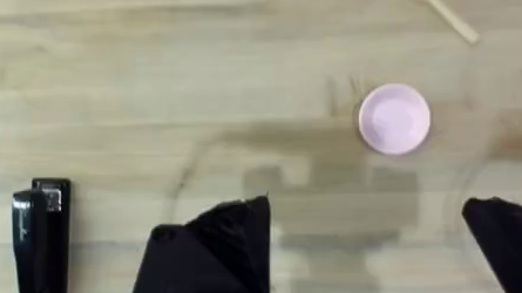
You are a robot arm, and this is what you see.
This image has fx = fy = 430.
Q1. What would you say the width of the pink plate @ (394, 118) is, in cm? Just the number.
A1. 8.1

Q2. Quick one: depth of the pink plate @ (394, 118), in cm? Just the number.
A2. 48.5

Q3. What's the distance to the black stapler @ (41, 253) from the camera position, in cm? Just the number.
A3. 47.0

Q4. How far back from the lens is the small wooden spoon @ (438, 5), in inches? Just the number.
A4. 19.0

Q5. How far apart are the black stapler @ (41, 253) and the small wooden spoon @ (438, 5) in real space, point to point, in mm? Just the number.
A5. 521

